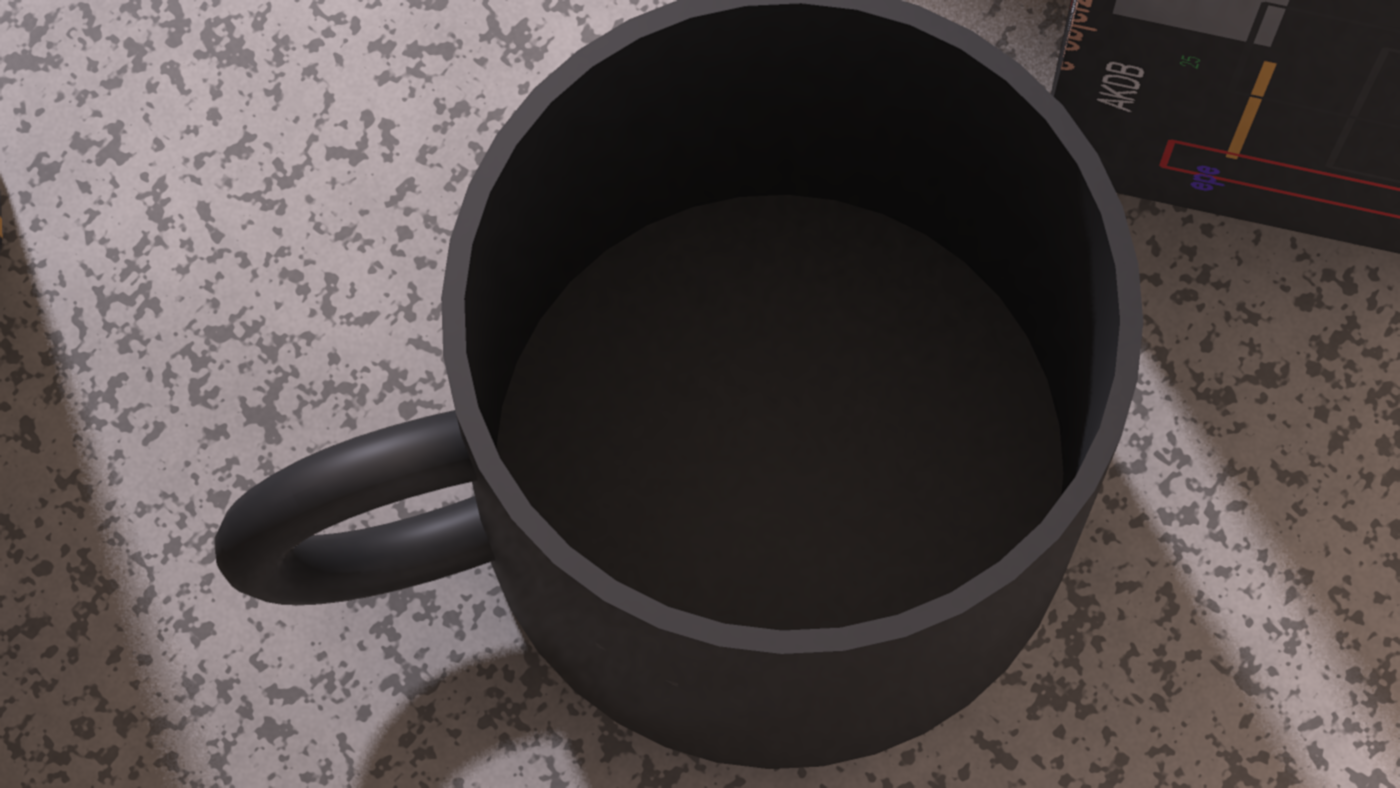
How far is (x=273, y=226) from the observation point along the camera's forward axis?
57.9cm

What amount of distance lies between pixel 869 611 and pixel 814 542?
0.013m

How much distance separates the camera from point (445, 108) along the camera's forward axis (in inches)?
23.01

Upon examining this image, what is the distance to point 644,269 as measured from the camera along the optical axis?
57.3cm

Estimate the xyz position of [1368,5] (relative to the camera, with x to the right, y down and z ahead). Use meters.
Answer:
(0.087, -0.051, 0.491)

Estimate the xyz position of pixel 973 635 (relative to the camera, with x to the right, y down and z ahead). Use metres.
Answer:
(0.036, 0.032, 0.501)

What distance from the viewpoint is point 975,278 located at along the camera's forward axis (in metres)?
0.573

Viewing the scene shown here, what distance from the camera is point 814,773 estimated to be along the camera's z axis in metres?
0.556

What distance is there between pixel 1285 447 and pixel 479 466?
0.145 meters

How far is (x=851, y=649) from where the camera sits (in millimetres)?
477

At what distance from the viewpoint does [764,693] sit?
1.648 feet

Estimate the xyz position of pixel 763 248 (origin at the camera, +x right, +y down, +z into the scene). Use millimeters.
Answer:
(10, -22, 574)

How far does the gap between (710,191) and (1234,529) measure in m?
0.094

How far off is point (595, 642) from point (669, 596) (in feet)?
0.166

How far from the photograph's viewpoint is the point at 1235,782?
1.824ft

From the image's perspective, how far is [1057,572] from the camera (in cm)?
52.0

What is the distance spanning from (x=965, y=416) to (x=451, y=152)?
0.294ft

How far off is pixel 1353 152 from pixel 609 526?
122 mm
